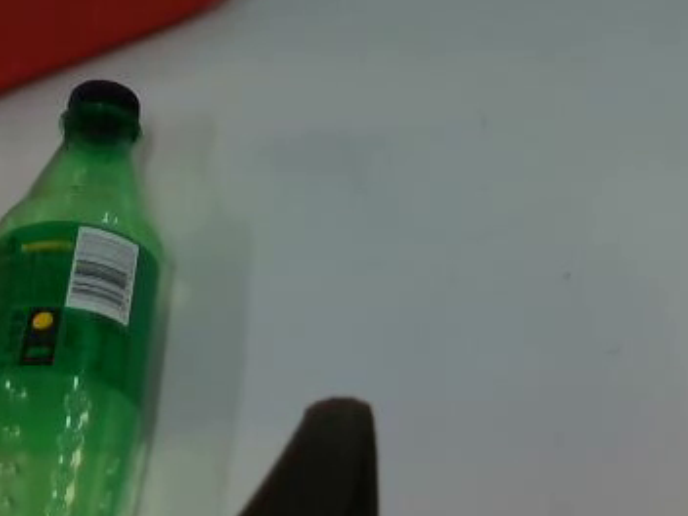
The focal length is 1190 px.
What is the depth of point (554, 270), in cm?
46.4
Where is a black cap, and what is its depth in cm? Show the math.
Location: (102, 110)
Opposite edges: (67, 107), (140, 111)
Size in the image = √((140 - 67)² + (111 - 107)²) = 73 px
Physical size ≈ 2.8 cm
Distance = focal length · physical size / size in the image = 1190 · 2.8 / 73 = 45.6 cm
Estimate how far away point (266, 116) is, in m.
0.53
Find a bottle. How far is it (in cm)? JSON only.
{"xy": [45, 446], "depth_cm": 37.8}
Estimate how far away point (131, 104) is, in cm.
48.8
